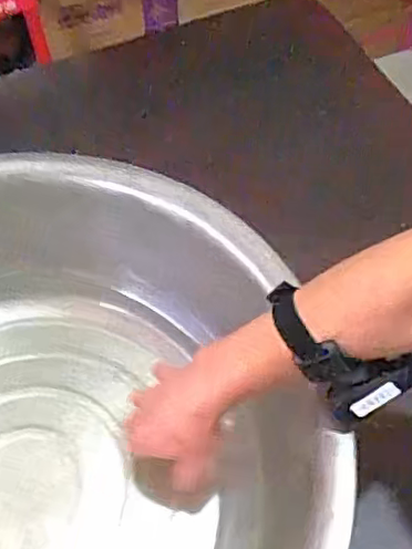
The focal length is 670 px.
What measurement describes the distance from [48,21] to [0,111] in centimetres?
25.9

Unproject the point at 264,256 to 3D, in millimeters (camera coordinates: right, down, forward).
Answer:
(54, -17, 625)

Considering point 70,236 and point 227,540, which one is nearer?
point 227,540

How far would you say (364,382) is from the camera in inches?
19.09

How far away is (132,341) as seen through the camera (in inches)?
29.67

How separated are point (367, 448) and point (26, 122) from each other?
4.467ft

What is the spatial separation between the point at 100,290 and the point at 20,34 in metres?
1.106

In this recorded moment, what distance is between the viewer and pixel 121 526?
0.667 m

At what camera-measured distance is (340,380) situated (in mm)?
484

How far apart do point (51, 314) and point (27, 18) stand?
3.583 feet

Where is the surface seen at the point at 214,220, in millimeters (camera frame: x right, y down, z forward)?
(8, -52, 653)

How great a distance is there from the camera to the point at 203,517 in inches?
26.12

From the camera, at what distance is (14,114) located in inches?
68.52

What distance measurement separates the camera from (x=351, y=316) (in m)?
0.447

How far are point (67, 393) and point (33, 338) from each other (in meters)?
0.081

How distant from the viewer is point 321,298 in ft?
1.523

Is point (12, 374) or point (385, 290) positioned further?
point (12, 374)

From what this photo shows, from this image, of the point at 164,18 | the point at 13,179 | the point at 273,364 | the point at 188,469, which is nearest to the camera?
the point at 273,364

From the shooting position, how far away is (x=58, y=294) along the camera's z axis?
783 mm

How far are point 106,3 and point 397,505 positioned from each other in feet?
5.116

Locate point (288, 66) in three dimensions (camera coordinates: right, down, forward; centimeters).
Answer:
(16.3, -40.9, 132.9)

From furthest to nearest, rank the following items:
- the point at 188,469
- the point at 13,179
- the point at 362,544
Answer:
the point at 13,179, the point at 362,544, the point at 188,469

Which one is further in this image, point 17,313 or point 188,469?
point 17,313
